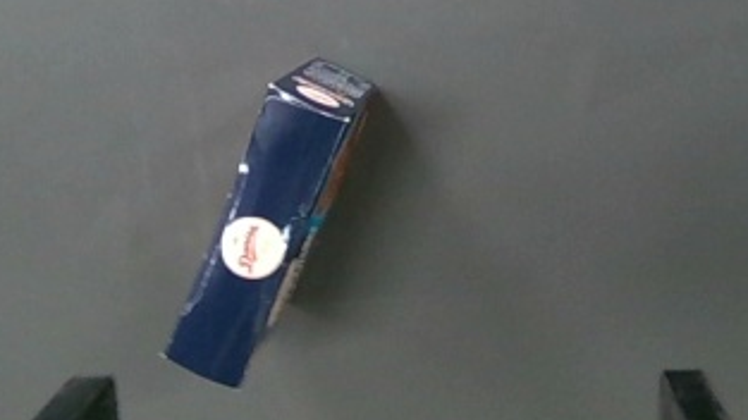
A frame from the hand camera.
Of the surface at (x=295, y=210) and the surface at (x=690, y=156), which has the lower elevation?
The surface at (x=690, y=156)
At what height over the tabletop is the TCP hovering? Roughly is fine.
About 41 cm
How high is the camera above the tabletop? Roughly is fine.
About 56 cm
